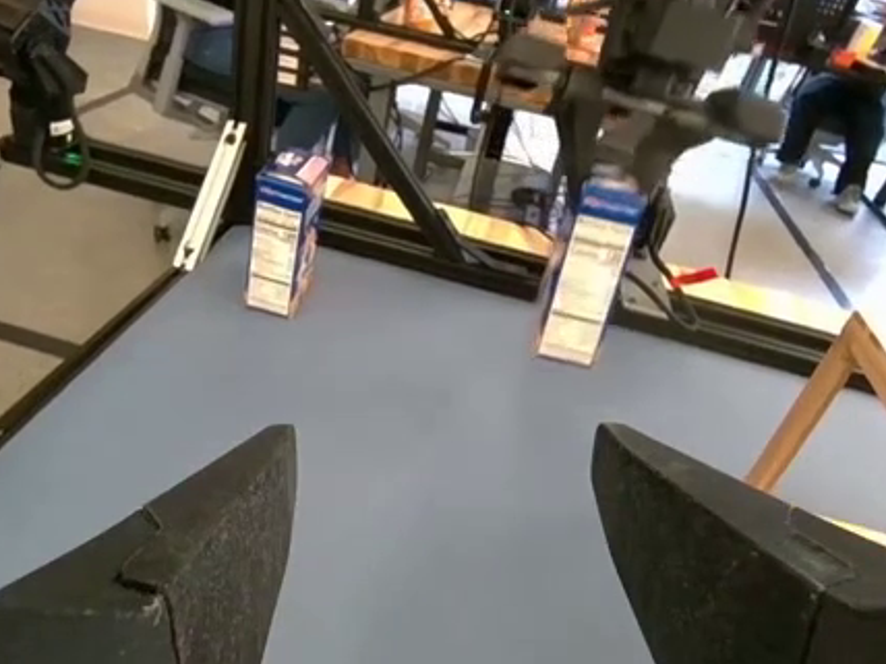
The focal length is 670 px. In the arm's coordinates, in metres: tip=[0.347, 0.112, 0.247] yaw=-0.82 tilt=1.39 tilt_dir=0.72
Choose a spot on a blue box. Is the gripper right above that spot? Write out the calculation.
Blue box: at (292, 176)
Where the gripper would land: below the image
Gap right in the image ≈ -0.074 m
Gap up in the image ≈ 0.408 m
Image right, in the arm's axes = (cos(yaw), sin(yaw)) = (cos(-0.82), sin(-0.82)) = (0.682, -0.731)
Image up, in the arm's axes = (-sin(yaw), cos(yaw)) = (0.731, 0.682)
Move = gap right × image right + gap up × image up = -0.074 × (0.682, -0.731) + 0.408 × (0.731, 0.682) = (0.248, 0.332) m
New position = tip + move = (0.347, 0.112) + (0.248, 0.332) = (0.595, 0.444) m
Length of the move = √(0.248² + 0.332²) = 0.414 m
Lined up (within 0.02 m)? 0.414 ≥ 0.02, so no
